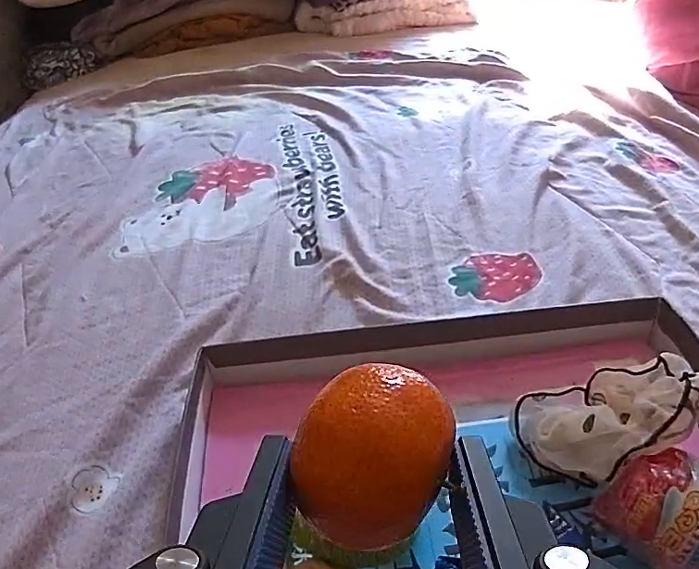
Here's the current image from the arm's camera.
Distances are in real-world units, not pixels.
### Let me check the distance from the spot at (x=662, y=94) to the spot at (x=509, y=403).
Approximately 55.0 cm.

### How far is the spot at (x=264, y=497) from me, looking through this camera?
I'd say 9.6 cm.

### nearer the camera? the spot at (x=515, y=205) or the spot at (x=509, y=403)
The nearer one is the spot at (x=509, y=403).

